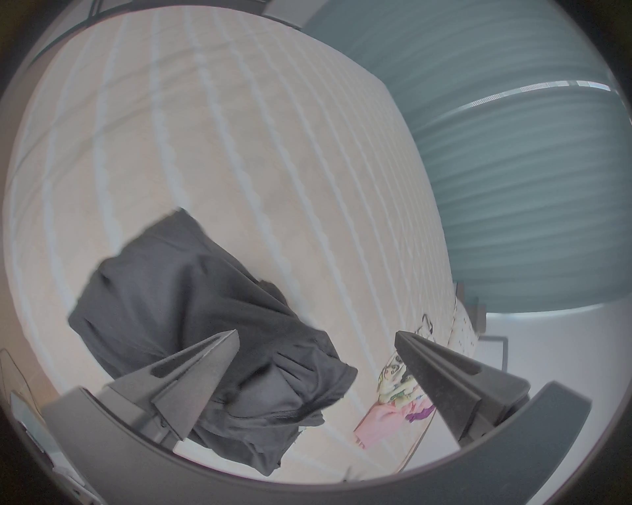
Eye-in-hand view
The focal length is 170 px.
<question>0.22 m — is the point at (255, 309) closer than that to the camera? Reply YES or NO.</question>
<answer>YES</answer>
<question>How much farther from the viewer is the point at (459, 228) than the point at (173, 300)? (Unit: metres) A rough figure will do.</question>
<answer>1.01</answer>
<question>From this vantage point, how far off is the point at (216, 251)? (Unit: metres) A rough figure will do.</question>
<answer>0.14</answer>
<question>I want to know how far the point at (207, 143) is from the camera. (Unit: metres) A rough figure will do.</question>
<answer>0.16</answer>
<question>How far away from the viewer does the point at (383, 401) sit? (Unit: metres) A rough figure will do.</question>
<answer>0.31</answer>
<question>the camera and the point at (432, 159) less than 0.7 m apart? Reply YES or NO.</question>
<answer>NO</answer>
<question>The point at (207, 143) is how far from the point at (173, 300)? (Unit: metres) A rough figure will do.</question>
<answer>0.18</answer>
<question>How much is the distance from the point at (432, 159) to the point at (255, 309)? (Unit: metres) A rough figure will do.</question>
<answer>1.49</answer>
